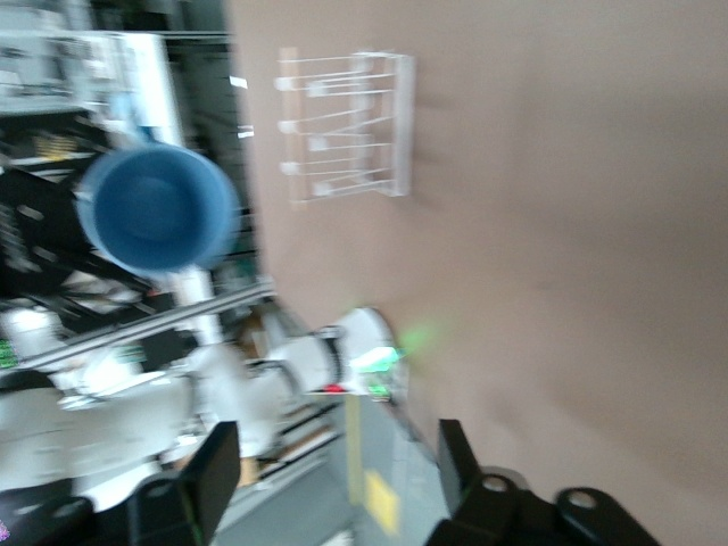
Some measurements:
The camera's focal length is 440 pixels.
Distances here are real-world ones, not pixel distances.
- How far is the point at x=342, y=315 away from the point at x=627, y=314? Roughly is fine. Answer in a sentence.
- The point at x=627, y=314 lies at a distance from the point at x=342, y=315 of about 0.75 m.
- distance from camera to the point at x=627, y=314? Roughly is fine. Answer in a sentence.
- The distance between the lens and the point at x=627, y=314 is 0.53 m.
- What distance is the point at x=283, y=394 from the camera at? Roughly is fine. Answer in a sentence.
- Measured from the camera, the point at x=283, y=394 is 0.87 m away.
- Okay, the point at x=199, y=480 versus the point at x=686, y=205: which one's closer to the camera? Answer in a sentence.
- From the camera's viewpoint, the closer of the point at x=199, y=480 and the point at x=686, y=205 is the point at x=199, y=480.
- Find the real distance, not the image one, between the point at x=556, y=439 and the point at x=283, y=394. Roughly is fine. Answer in a sentence.
- Measured point to point, the point at x=556, y=439 and the point at x=283, y=394 are 0.50 m apart.
- Relative to the camera, is the point at x=342, y=315 farther off than the point at x=556, y=439? (Y/N)
- Y.
